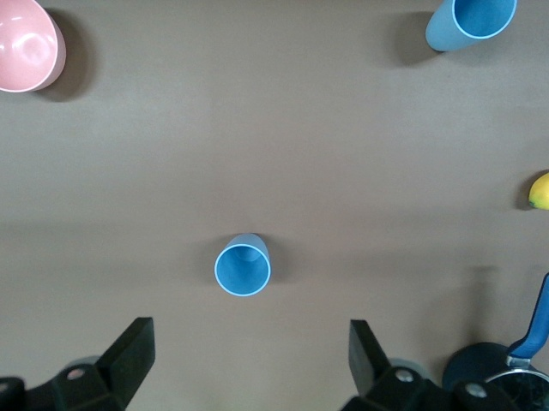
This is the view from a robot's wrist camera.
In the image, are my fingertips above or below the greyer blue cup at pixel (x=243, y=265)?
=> below
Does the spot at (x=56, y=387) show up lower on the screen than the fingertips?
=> yes
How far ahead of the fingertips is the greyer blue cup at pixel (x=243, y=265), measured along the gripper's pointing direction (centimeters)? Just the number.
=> 38.1
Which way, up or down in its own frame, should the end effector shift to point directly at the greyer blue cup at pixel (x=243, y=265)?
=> down
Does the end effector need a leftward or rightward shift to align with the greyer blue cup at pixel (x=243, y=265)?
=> left
